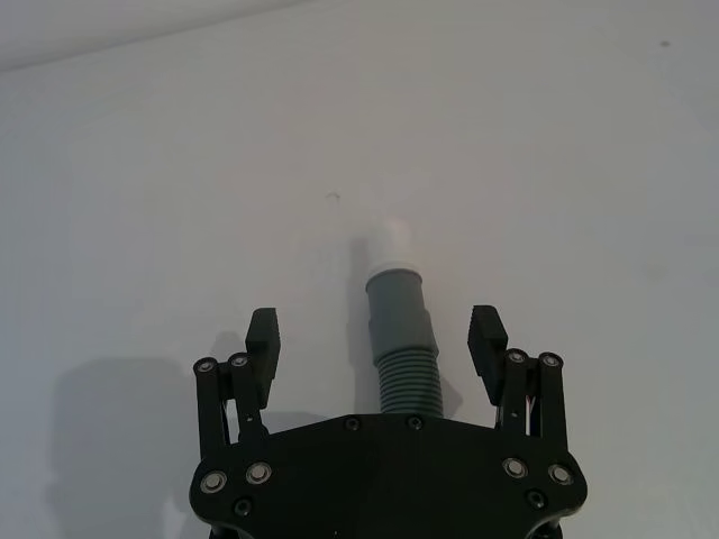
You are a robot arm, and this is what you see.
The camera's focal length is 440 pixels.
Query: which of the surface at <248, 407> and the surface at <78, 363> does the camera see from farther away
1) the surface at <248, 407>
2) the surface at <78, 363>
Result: 2
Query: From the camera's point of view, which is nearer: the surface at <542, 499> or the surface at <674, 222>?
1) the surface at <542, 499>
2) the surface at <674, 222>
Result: 1
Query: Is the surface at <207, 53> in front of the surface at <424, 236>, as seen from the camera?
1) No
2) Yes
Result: 1
